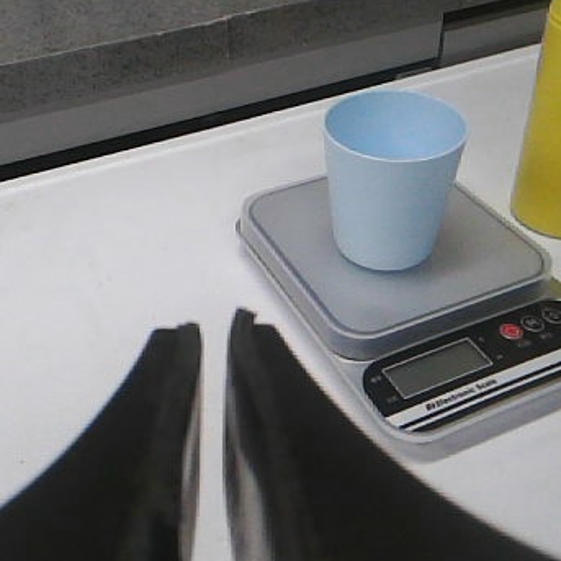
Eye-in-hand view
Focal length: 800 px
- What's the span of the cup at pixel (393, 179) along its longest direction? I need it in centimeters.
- Approx. 10.2 cm.
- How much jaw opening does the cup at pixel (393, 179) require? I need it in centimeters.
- Approx. 6.7 cm.
